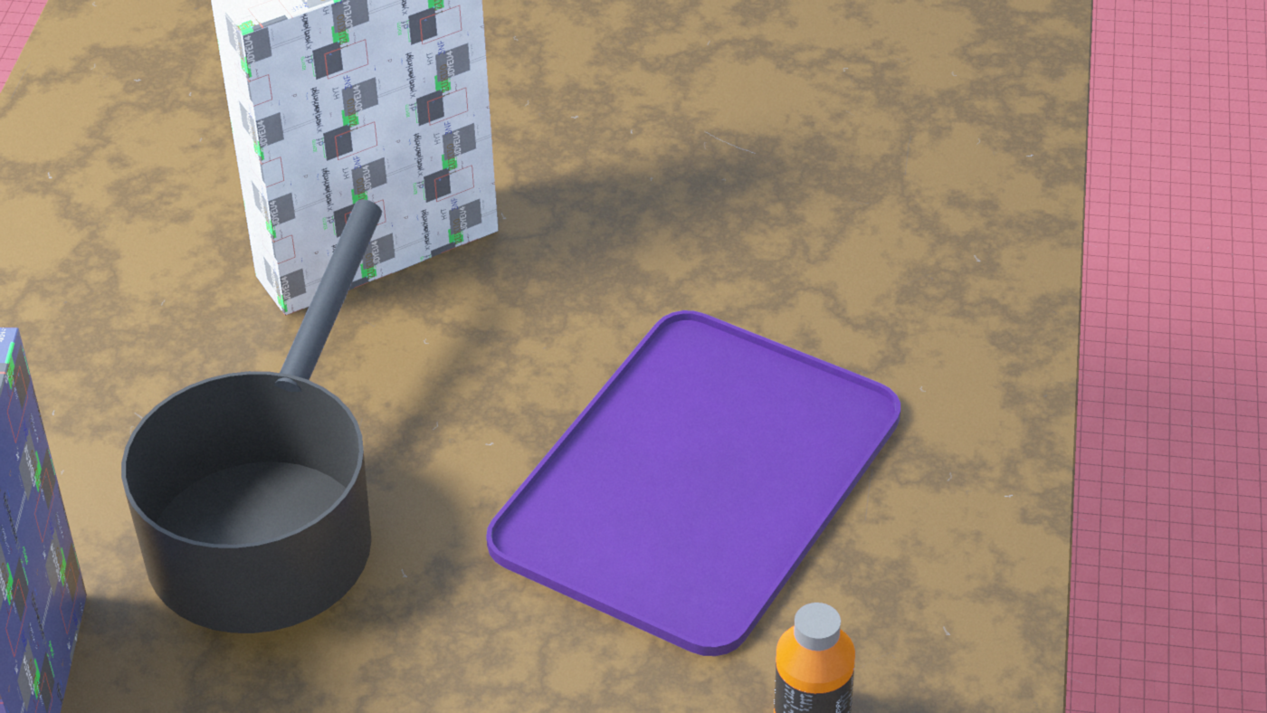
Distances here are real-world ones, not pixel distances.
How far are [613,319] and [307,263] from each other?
0.245 m

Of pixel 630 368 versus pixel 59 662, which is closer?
pixel 59 662

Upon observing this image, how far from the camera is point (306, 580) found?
179.6 cm

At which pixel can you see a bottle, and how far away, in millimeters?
[814, 664], 1682 millimeters

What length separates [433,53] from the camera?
1.956 m

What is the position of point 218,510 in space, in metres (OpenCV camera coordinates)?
(-0.306, 0.114, 1.895)

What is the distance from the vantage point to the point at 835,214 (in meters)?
2.123

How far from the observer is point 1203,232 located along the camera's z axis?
11.343ft

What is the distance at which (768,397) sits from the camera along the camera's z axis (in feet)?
6.465

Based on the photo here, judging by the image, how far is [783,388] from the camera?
1977 mm

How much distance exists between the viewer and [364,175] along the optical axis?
1.997 meters

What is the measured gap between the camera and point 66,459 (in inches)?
76.37

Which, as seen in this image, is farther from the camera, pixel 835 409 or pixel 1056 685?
pixel 835 409

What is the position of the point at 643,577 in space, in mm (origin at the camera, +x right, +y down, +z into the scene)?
(7, 159, 1844)

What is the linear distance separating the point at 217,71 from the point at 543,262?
1.273 feet

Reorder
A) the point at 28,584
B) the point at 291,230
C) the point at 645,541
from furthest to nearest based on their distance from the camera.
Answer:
the point at 291,230 → the point at 645,541 → the point at 28,584

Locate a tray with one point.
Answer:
(695, 481)

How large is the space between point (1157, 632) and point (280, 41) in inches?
59.14

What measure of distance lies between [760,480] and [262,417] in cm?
37.1
